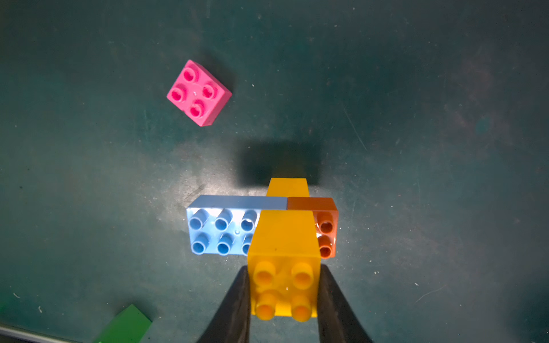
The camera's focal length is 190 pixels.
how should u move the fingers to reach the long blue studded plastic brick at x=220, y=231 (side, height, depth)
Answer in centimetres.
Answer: left 3.6 centimeters, up 0.4 centimeters, forward 2.5 centimeters
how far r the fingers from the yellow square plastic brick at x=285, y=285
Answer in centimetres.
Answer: 1.8 centimeters
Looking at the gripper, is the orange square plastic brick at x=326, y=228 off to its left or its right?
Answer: right
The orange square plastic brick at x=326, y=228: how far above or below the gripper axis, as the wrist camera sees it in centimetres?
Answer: up 0.7 centimeters
